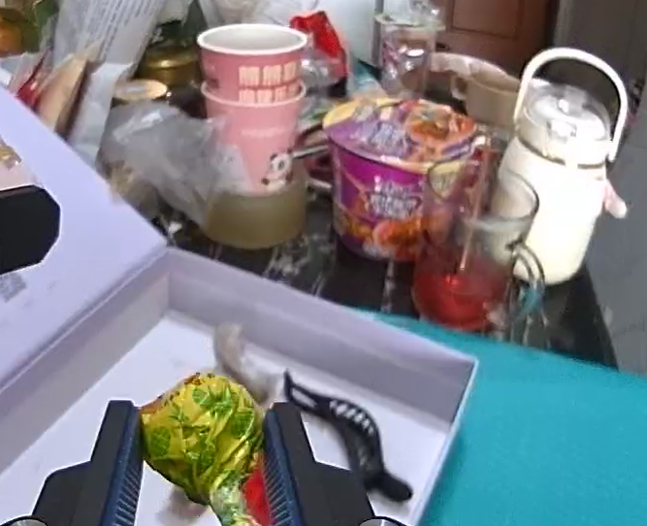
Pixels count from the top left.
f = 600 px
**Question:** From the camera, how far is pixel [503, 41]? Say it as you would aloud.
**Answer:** three thousand six hundred five millimetres

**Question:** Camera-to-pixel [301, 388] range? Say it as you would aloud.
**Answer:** three hundred sixty millimetres

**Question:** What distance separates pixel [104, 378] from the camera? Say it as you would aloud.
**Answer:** three hundred sixty-five millimetres

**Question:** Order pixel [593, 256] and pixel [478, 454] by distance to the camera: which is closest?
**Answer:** pixel [478, 454]

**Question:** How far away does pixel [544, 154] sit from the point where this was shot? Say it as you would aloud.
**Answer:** four hundred fifty-three millimetres

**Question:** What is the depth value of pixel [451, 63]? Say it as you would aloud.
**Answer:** eight hundred ninety-two millimetres

